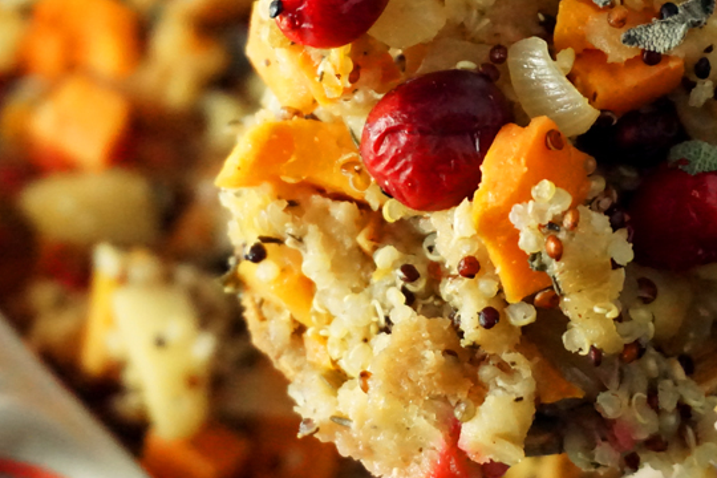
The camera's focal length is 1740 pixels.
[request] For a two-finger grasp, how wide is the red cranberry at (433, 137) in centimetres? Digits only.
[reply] 1.5
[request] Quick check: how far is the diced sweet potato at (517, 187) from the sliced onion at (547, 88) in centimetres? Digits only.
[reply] 1.3
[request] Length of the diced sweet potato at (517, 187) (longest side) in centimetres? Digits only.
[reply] 1.8
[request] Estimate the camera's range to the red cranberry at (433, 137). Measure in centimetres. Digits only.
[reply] 16.9
